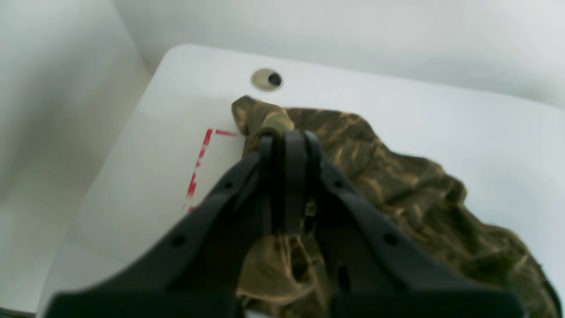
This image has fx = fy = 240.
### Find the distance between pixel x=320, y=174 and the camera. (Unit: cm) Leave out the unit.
9.1

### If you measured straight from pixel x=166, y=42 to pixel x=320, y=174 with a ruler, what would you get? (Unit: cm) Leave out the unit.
65.8

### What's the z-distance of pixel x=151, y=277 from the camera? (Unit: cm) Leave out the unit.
5.2

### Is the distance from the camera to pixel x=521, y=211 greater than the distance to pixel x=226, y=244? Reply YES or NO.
YES

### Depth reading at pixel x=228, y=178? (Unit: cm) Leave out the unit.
8.9

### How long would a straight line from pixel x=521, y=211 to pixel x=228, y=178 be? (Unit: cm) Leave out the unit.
50.9

